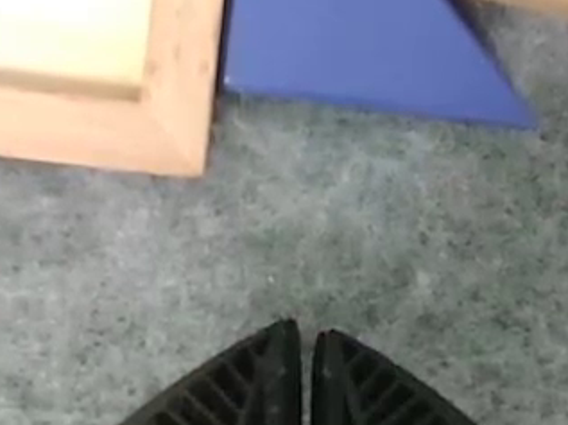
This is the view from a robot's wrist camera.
The image puts the spot at x=260, y=42 at a depth of one hundred twenty-one millimetres.
From the viewpoint of this photo, the spot at x=176, y=293 is one hundred thirty millimetres away.
The spot at x=559, y=226 and the spot at x=531, y=248 are six millimetres apart.
Seen from the camera, the spot at x=113, y=133 lies at a depth of one hundred nineteen millimetres.
